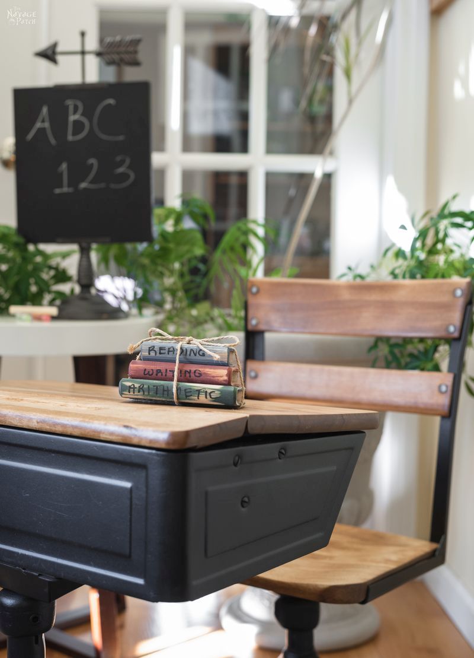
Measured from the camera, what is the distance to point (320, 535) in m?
0.88

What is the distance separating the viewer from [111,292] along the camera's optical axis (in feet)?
7.62

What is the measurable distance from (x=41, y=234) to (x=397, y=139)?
1061 millimetres

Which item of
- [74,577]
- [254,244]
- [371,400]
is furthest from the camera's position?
[254,244]

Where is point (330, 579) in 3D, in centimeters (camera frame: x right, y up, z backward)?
(13, -36, -110)

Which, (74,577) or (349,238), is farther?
(349,238)

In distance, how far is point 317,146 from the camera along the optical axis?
2.58m

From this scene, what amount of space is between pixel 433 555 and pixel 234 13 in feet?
6.37

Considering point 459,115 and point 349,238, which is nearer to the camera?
point 459,115

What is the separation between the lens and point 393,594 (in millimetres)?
2084

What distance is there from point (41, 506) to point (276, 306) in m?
0.87

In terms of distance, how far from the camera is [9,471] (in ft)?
2.65

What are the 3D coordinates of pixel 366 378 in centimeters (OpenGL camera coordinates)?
(25, -9, -146)

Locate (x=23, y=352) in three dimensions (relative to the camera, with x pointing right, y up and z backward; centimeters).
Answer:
(-44, -5, -159)

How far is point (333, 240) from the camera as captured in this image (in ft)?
8.45

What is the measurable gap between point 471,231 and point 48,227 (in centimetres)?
104

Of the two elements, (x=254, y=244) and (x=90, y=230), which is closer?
(x=90, y=230)

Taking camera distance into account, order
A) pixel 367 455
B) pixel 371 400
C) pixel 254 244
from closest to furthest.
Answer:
pixel 371 400
pixel 367 455
pixel 254 244

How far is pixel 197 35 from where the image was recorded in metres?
2.58

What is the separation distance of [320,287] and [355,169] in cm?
110

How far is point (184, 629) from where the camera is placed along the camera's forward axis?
5.89ft

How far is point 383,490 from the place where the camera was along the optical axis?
7.63 ft

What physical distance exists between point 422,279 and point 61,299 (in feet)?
2.85
